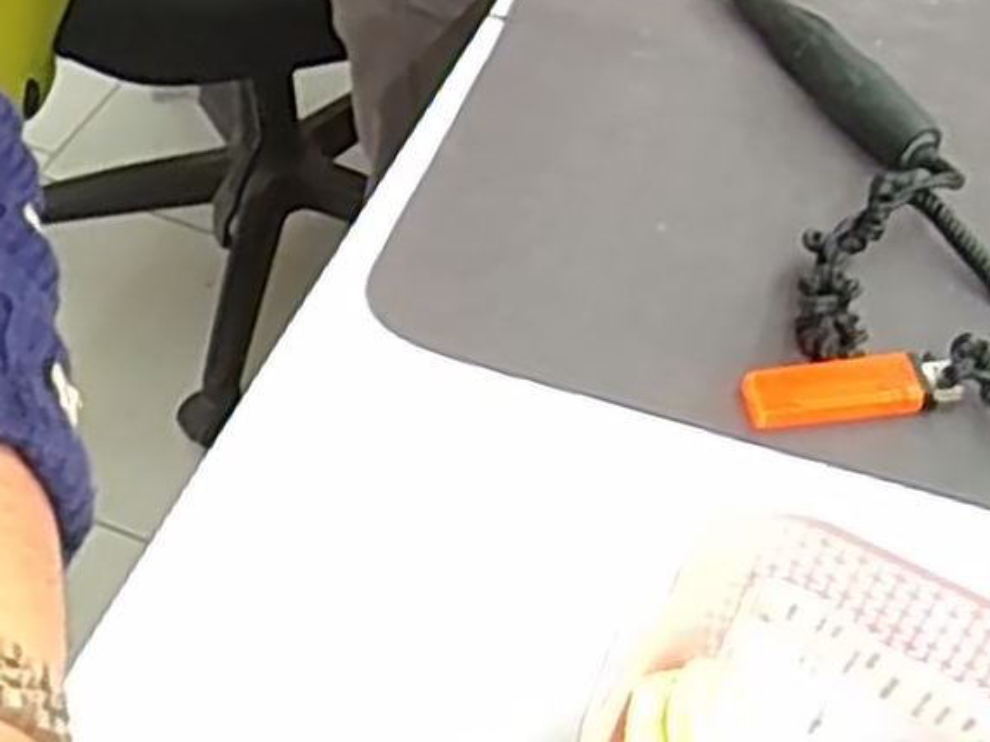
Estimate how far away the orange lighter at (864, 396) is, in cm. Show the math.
Opposite edges: (744, 415), (964, 387)
Actual size ≈ 8.4 cm
Apparent size = √((964 − 744)² + (415 − 387)²) = 222 px
Focal length ≈ 1330 px
Distance from the camera = focal length × actual size / apparent size = 1330 × 8.4 / 222 = 50.3 cm
